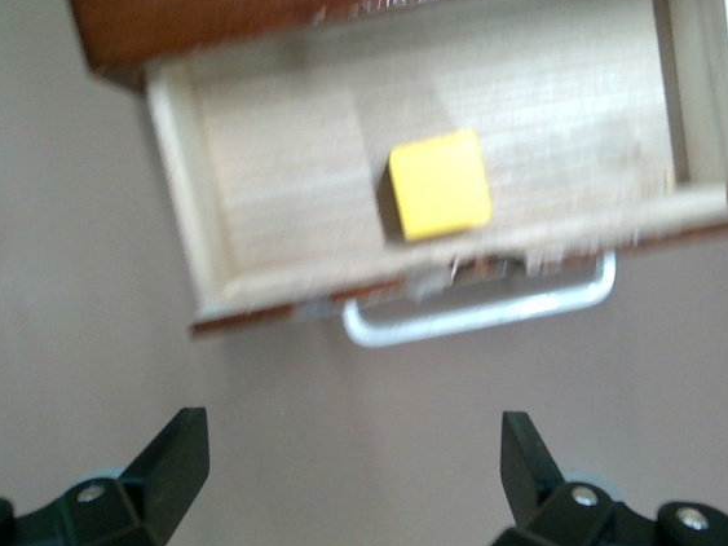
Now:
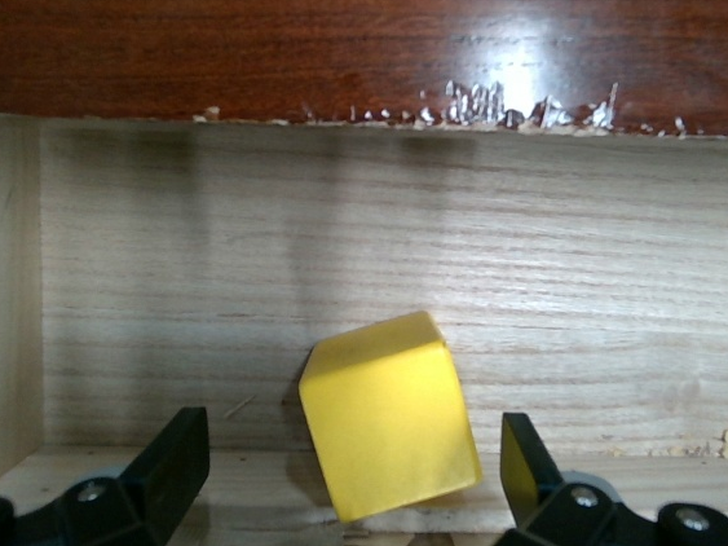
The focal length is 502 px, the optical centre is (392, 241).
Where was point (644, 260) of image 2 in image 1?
[585, 69]
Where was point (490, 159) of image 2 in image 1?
[470, 26]
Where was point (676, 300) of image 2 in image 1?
[612, 90]
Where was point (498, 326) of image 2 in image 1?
[500, 134]
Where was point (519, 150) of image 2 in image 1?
[487, 18]
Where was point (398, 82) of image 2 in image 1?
out of view
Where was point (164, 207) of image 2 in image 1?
[279, 109]
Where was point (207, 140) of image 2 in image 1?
[294, 61]
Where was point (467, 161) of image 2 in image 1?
[455, 33]
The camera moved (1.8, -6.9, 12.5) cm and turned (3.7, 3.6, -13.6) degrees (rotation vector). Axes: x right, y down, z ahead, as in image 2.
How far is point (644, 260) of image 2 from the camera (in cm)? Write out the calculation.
In image 1: (585, 69)
Lens distortion: small
Without the rotation = (585, 69) rotated by (-3.7, -3.6, 13.6) degrees = (577, 152)
Shift in y = 152 - 260 = -108 px
Pixels from centre = 152 - 241 = -89 px
Depth = (focal length * move down - pixels from centre * move ahead) / shift = (502 * (-6.9) - (-89) * 12.5) / (-108) = (-3463.8 - (-1112.5)) / (-108) = -2351.3 / (-108) = 21.8 cm
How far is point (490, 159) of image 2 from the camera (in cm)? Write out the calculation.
In image 1: (470, 26)
Lens distortion: small
Without the rotation = (470, 26) rotated by (-3.7, -3.6, 13.6) degrees = (480, 85)
Shift in y = 85 - 159 = -74 px
Pixels from centre = 85 - 241 = -156 px
Depth = (focal length * move down - pixels from centre * move ahead) / shift = (502 * (-6.9) - (-156) * 12.5) / (-74) = (-3463.8 - (-1950)) / (-74) = -1513.8 / (-74) = 20.5 cm
